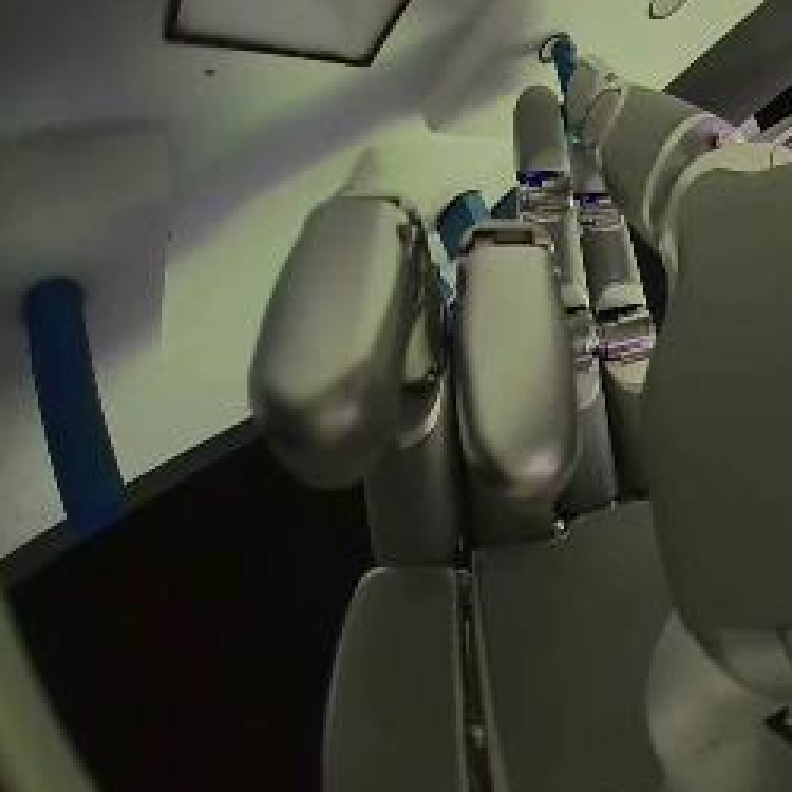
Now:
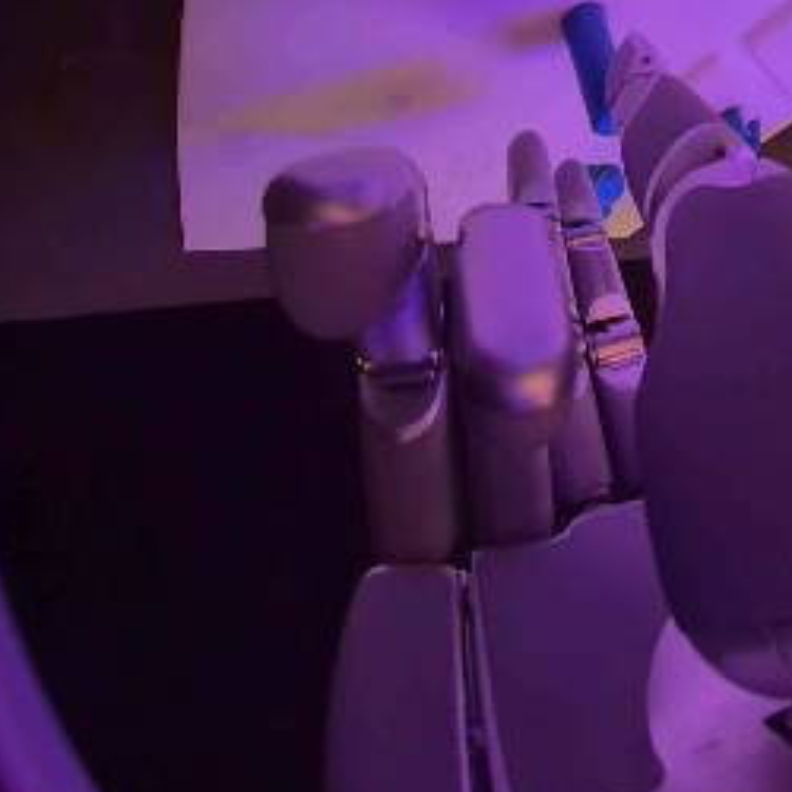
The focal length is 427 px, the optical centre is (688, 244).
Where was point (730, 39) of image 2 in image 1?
[392, 127]
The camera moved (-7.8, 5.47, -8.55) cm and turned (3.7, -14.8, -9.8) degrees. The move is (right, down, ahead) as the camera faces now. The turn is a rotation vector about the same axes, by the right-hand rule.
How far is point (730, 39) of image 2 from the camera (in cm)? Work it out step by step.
Same point in image 1: (392, 127)
Lens distortion: too large to triangulate
Depth by eye ≈ 22.1 cm
